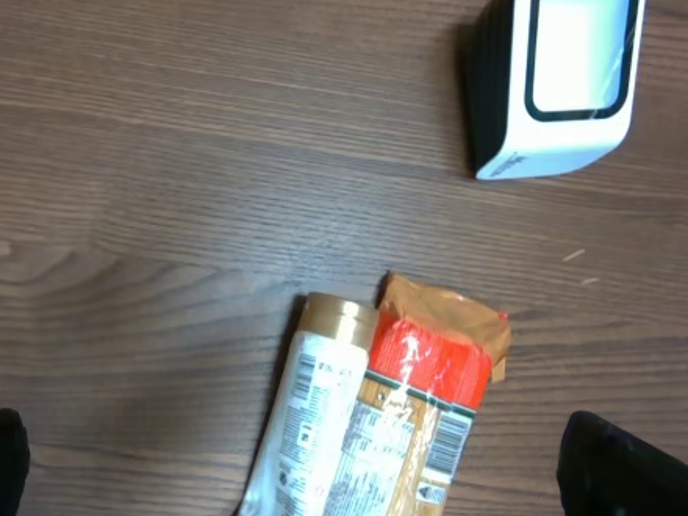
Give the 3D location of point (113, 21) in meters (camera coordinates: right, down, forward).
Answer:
(-0.157, -0.161, 0.329)

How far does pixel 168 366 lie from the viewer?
0.32m

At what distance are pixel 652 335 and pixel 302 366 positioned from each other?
284 millimetres

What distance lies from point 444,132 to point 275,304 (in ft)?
0.58

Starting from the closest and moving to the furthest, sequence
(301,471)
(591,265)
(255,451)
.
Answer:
1. (301,471)
2. (255,451)
3. (591,265)

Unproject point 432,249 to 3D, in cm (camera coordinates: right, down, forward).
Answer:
(6.2, -0.6, 37.4)

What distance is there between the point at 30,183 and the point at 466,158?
11.97 inches

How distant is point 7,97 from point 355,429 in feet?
1.01

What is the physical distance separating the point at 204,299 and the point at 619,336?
313 mm

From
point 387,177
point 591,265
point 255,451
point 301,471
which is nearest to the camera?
point 301,471

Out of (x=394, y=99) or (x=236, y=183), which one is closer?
(x=236, y=183)

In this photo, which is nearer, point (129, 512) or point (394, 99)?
point (129, 512)

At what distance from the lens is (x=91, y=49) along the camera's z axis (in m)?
0.32

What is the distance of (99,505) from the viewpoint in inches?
11.81

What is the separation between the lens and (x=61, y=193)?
0.31 metres

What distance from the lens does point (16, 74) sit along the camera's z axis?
309mm

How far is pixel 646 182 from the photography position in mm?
428

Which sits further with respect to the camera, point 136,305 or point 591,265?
point 591,265

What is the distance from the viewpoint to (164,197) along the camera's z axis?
0.33 meters

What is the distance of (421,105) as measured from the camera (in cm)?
38.3

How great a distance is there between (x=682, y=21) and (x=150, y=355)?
49.8cm

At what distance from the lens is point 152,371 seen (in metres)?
0.32

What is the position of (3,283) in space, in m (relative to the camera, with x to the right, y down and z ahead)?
(-0.214, 0.016, 0.296)
